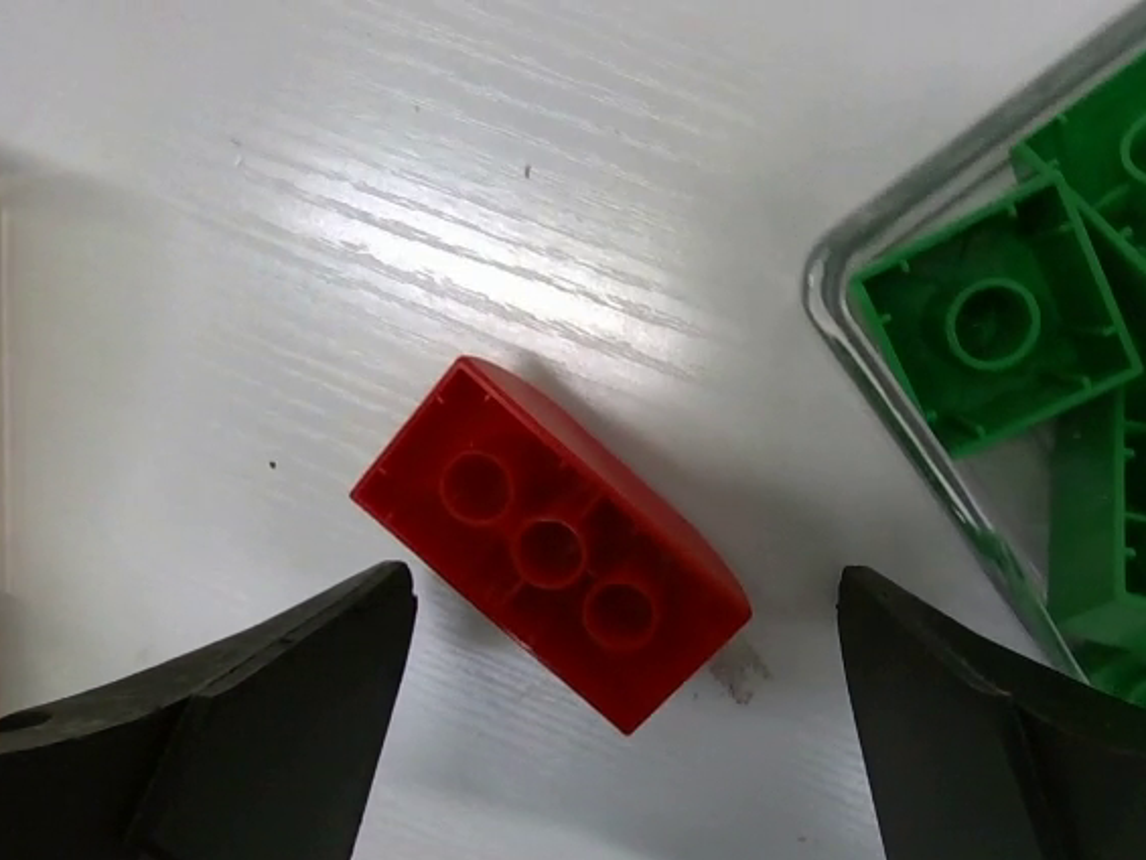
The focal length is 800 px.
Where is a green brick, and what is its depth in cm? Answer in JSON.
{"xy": [992, 315], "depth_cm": 11.6}
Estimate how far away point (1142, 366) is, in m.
0.115
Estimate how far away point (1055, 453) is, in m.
0.132
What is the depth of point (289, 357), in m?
0.152
